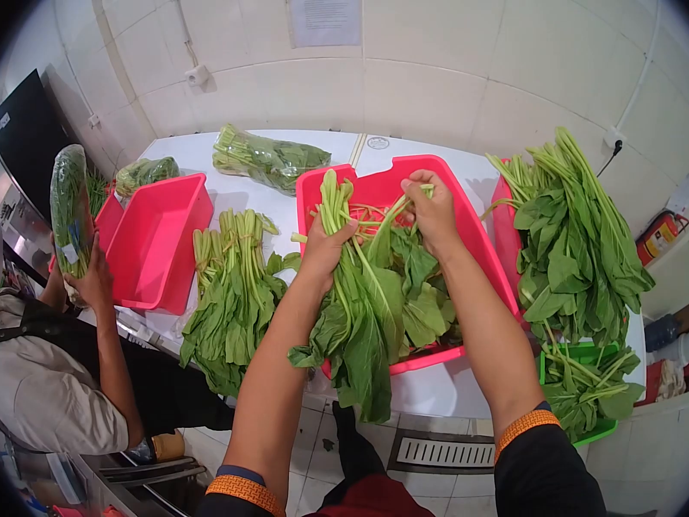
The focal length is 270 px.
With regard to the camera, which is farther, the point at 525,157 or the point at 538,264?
the point at 525,157

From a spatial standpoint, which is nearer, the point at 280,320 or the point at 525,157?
the point at 280,320

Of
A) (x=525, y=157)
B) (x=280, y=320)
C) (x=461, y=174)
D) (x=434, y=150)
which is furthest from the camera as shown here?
(x=434, y=150)

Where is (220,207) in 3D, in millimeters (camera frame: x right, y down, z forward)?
(-378, -156, 739)

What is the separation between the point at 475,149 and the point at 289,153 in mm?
688

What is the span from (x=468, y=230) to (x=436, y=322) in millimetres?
194

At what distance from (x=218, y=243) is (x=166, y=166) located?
361 mm

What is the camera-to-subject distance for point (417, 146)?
854 millimetres

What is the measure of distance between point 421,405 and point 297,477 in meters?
1.161

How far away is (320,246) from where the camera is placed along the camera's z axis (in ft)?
1.332

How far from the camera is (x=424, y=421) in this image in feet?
3.786

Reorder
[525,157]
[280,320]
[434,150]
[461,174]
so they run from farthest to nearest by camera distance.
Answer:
[434,150] > [461,174] > [525,157] > [280,320]

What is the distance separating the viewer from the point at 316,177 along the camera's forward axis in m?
0.563

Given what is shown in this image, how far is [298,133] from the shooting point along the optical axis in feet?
3.037

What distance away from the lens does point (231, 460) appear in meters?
0.221

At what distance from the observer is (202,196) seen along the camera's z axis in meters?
0.629

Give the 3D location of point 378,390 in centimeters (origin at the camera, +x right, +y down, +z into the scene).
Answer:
(4.5, 18.2, 33.3)

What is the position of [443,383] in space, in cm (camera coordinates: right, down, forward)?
(20.0, 25.5, 47.3)

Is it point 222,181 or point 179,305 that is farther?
point 222,181

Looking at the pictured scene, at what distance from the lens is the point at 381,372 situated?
0.343 metres

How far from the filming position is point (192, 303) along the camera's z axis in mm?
599

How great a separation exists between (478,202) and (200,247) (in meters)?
0.770

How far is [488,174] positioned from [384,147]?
1.218 feet
